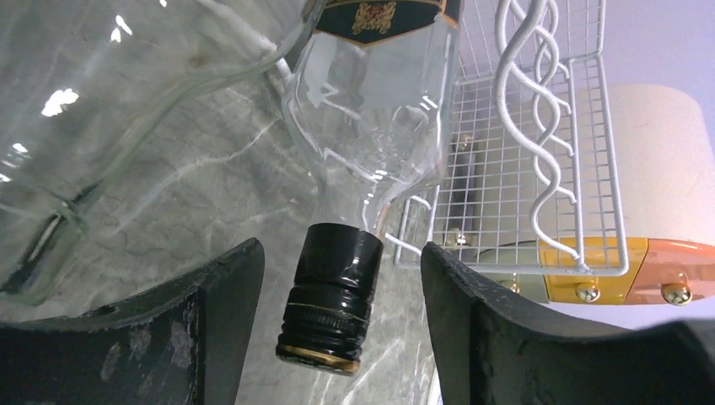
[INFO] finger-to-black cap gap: 1.6 inches
